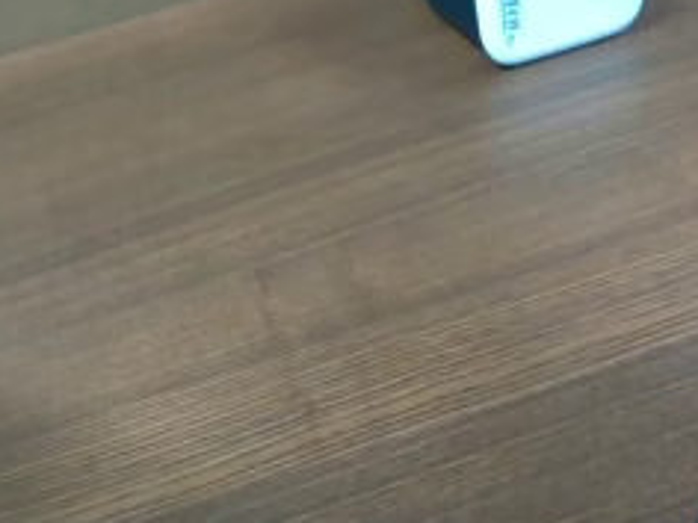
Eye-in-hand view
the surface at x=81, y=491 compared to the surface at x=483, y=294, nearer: surface at x=81, y=491
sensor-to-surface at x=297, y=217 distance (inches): 16
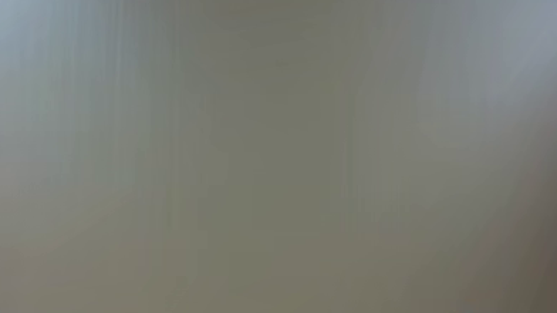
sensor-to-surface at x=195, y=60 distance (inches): 27
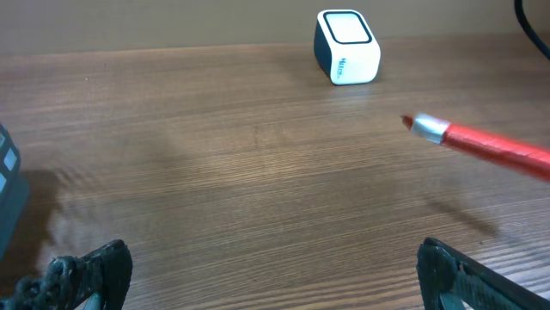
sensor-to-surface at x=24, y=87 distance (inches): 17
